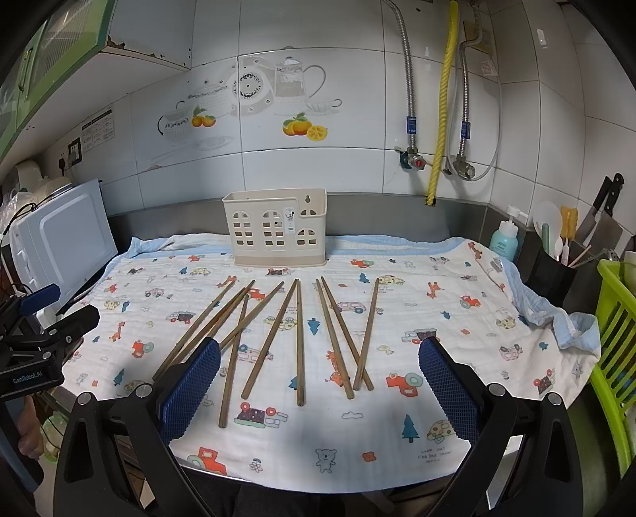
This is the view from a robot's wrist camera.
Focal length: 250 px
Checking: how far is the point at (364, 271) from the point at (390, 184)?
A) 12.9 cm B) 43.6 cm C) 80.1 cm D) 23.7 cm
D)

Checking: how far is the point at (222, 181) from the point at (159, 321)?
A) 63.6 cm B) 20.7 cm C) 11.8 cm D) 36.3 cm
D)

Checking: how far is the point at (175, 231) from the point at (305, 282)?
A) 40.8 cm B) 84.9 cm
A)

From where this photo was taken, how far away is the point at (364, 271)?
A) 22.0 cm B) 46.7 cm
B)

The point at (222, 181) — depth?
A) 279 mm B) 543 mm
B)

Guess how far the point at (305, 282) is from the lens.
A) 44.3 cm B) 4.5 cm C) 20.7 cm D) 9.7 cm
A)

